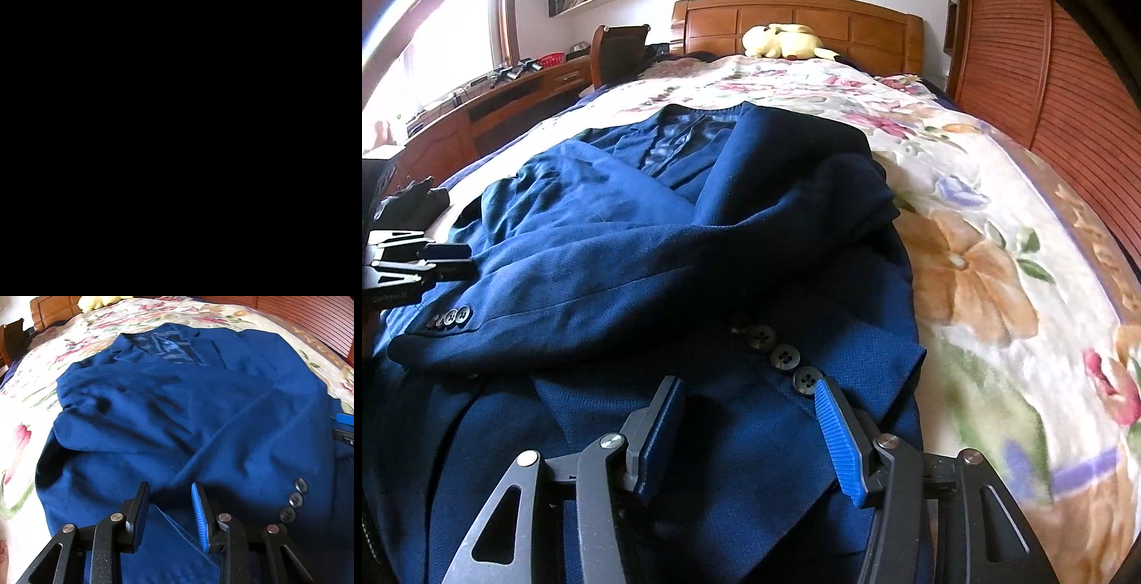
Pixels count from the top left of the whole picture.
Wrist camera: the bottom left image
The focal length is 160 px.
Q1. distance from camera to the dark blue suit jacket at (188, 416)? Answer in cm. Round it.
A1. 16 cm

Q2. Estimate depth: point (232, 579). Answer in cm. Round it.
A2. 4 cm

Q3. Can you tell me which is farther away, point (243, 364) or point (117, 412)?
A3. point (243, 364)

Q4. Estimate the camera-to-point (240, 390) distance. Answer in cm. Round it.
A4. 20 cm

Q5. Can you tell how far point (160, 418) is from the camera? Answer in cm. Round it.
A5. 16 cm

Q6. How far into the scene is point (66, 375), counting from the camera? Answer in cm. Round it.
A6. 23 cm

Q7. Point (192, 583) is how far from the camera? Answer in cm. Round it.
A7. 8 cm

